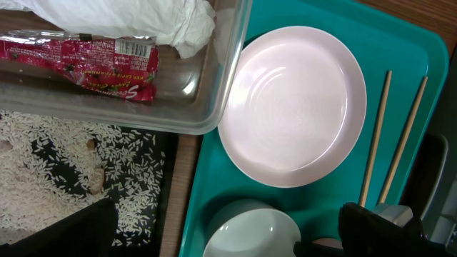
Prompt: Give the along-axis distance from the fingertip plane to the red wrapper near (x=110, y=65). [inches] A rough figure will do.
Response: About 6 inches.

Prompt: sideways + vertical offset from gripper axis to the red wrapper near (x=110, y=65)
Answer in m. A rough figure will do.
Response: 0.12 metres left, 0.03 metres up.

